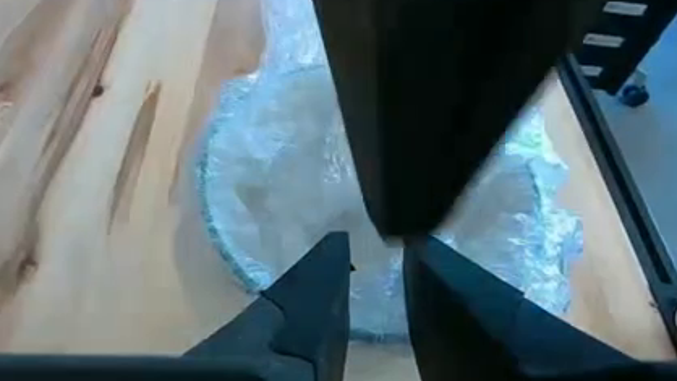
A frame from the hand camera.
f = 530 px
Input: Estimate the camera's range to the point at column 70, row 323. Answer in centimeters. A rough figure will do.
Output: 20 cm
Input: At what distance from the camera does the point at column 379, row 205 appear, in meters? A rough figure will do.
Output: 0.09 m
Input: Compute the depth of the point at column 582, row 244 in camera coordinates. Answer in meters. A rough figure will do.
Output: 0.26 m
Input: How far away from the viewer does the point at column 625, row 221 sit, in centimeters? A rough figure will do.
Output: 27 cm
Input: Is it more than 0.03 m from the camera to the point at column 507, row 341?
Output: Yes
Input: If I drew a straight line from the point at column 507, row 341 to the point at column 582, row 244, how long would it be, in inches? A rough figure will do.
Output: 9 in
